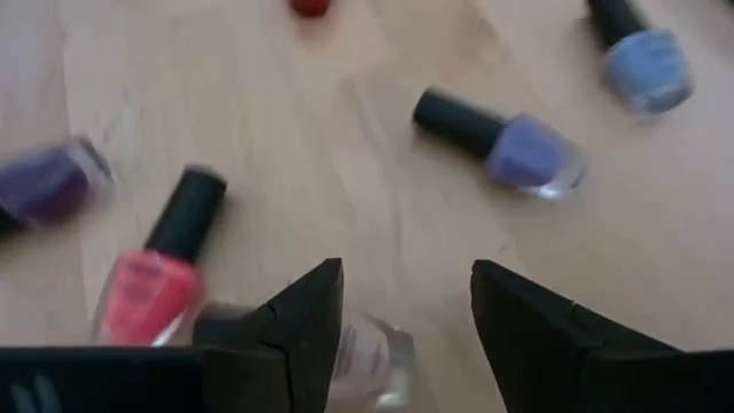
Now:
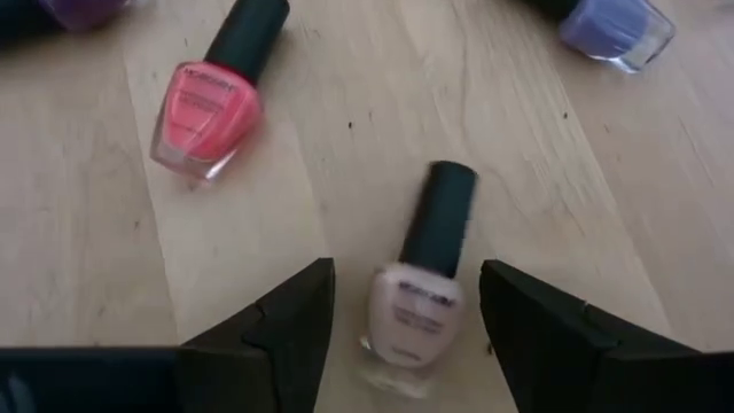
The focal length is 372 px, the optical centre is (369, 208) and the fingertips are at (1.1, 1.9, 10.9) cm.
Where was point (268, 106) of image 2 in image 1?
[209, 276]
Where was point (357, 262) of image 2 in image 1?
out of view
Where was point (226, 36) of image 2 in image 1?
[165, 222]
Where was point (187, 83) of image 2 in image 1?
[124, 274]
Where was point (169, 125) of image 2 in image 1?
[106, 316]
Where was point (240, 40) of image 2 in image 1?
[177, 226]
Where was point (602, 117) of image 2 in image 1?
[537, 241]
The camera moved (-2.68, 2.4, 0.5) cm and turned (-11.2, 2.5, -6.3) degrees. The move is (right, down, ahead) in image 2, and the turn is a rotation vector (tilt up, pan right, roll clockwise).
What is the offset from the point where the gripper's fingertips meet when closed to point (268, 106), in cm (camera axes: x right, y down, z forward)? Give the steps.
Match in image 1: (209, 276)
Lens distortion: small
With the camera's turn undone = (209, 276) rotated by (11.2, -2.5, 6.3) degrees = (189, 184)
Disparity in x = 189 - 268 = -79 px
Pixels from centre = 189 - 369 = -180 px
Depth = (focal length × move right - pixels from centre × move ahead) / disparity = (372 × (-2.68) - (-180) × 0.5) / (-79) = (-996.96 - (-90)) / (-79) = -906.96 / (-79) = 11.5 cm
Right of the camera = (x - centre x) × depth / focal length = (268 - 369) × 11.5 / 372 = -3.1 cm
Down from the camera = (y - centre y) × depth / focal length = (106 - 208) × 11.5 / 372 = -3.2 cm
Offset = (right, down, depth) - fingertips = (-3.1, -3.2, 11.5) - (1.1, 1.9, 10.9) = (-4.2, -5.1, 0.6) cm
Would closing now pinch that exact spot? no
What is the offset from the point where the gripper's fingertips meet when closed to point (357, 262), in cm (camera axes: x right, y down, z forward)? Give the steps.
Match in image 1: out of view, so can't triangulate
Estimated depth ≈ 10.9 cm
Right of the camera = (x - centre x) × depth / focal length = (357 - 369) × 10.9 / 372 = -0.4 cm
Down from the camera = (y - centre y) × depth / focal length = (262 - 208) × 10.9 / 372 = 1.6 cm
Offset = (right, down, depth) - fingertips = (-0.4, 1.6, 10.9) - (1.1, 1.9, 10.9) = (-1.5, -0.3, 0.0) cm
Would closing now pinch that exact spot? yes
